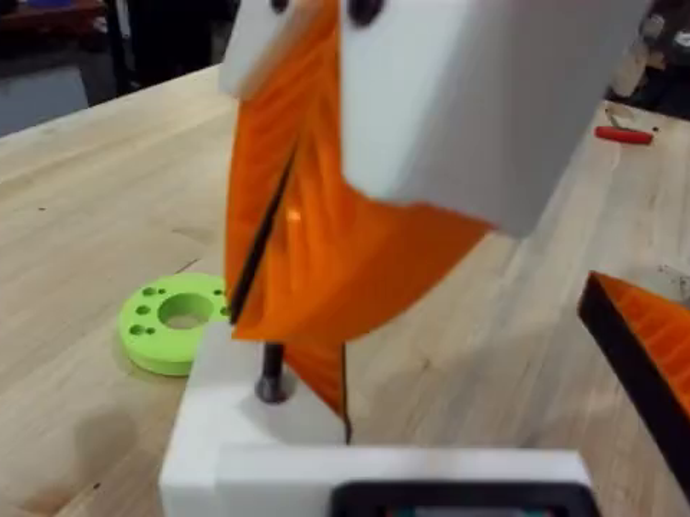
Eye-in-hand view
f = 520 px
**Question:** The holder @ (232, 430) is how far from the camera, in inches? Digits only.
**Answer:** 4.4

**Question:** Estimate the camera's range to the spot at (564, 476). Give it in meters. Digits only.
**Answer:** 0.095

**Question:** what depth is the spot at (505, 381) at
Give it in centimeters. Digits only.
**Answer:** 37.3

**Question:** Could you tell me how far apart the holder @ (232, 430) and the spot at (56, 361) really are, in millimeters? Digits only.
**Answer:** 292

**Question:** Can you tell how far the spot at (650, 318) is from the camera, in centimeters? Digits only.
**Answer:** 11.4

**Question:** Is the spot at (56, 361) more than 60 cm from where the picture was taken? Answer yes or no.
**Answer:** No

